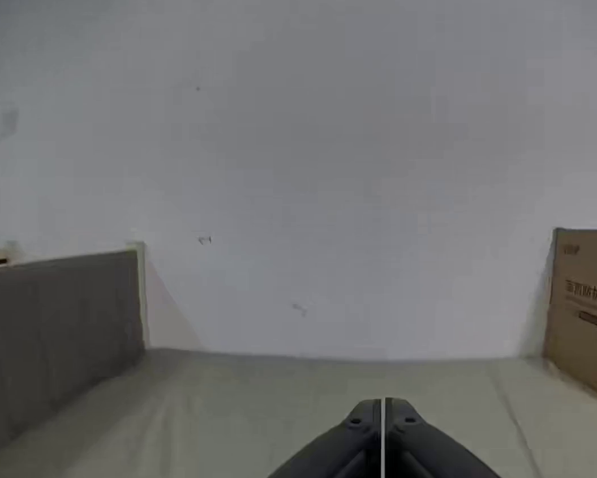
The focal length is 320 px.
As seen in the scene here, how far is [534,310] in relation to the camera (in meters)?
0.936

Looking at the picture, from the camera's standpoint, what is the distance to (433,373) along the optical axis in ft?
2.850

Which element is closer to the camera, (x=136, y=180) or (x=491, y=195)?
(x=491, y=195)

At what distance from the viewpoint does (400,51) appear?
3.286ft

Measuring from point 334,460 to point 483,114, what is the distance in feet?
3.941

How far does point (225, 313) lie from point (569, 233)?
1.257 meters

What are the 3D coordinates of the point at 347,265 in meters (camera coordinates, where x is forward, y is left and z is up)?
(1.043, -0.158, -0.086)

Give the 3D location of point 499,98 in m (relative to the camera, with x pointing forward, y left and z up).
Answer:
(0.943, -0.694, 0.541)

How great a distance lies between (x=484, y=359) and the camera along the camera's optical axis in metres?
0.942

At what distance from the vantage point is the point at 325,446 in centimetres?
7.7

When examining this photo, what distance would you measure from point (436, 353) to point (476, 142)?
0.765 m

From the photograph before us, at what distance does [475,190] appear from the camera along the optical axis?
971 mm

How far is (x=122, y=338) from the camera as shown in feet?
3.176

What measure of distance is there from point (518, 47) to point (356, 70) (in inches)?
26.12

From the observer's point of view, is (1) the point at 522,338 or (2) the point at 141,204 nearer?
(1) the point at 522,338

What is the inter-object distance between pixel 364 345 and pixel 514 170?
0.824 meters

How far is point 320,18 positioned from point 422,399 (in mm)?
1318

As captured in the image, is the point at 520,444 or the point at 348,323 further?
the point at 348,323

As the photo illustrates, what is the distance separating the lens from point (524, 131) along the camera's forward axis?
3.051 ft

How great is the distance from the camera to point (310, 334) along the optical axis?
106.4 centimetres

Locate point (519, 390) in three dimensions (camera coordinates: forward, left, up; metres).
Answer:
(0.680, -0.603, -0.428)
